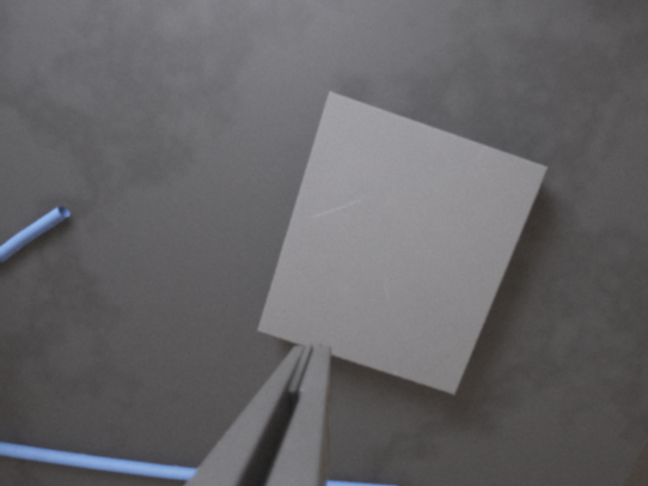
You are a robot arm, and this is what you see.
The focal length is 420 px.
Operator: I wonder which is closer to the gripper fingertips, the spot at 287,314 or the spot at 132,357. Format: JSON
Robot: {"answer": "spot at 287,314"}
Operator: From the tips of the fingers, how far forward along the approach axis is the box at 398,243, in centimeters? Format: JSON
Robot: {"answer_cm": 9.9}
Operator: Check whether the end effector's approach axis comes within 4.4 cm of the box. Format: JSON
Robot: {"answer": true}
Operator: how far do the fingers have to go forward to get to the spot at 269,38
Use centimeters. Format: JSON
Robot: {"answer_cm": 12.2}
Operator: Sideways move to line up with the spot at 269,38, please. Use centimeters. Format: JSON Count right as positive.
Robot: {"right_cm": -3.9}
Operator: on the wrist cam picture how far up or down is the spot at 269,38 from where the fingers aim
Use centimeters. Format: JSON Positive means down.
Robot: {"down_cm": -10.2}
